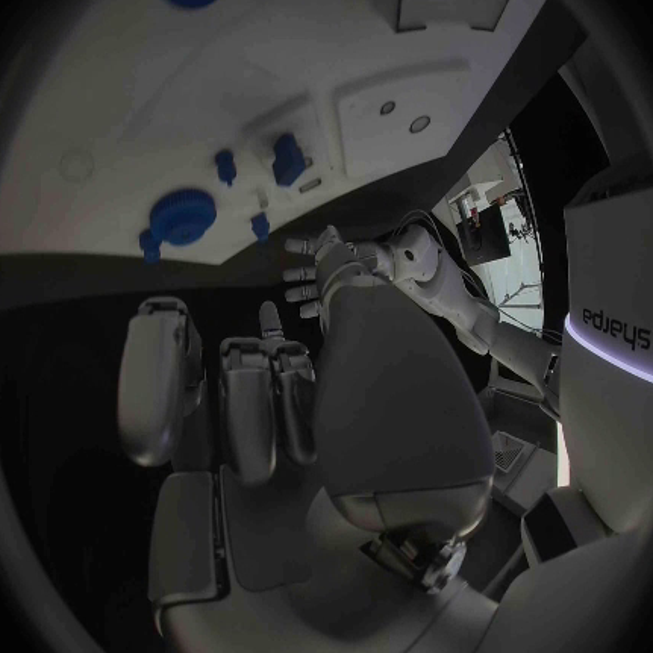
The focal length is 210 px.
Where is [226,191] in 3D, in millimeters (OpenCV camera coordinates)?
(-92, -99, 156)

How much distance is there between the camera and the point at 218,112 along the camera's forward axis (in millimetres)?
83

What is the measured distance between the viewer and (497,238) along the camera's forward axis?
1.17 meters

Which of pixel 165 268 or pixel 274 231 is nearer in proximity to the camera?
pixel 165 268

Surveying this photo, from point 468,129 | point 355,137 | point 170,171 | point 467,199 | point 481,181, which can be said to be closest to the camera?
point 170,171

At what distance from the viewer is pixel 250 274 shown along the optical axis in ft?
1.60

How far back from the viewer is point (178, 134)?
0.262 feet

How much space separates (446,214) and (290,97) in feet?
5.34

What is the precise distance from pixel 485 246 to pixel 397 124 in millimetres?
1709

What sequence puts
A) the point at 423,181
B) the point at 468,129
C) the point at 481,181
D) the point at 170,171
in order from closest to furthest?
1. the point at 170,171
2. the point at 468,129
3. the point at 423,181
4. the point at 481,181

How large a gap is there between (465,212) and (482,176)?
316 mm

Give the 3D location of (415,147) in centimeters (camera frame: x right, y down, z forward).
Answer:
(10.5, -16.6, 18.7)

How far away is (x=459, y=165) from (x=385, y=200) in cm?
15.6

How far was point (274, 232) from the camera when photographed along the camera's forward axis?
30.1cm

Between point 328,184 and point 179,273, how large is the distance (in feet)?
0.81

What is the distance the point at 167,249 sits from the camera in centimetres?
18.5

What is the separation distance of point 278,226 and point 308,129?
0.17m

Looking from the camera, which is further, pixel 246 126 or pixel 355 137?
pixel 355 137

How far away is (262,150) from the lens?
0.404ft

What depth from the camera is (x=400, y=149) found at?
0.606 ft

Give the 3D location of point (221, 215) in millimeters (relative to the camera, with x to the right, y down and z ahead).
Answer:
(-113, -95, 188)

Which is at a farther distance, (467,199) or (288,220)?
(467,199)

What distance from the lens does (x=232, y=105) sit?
83mm
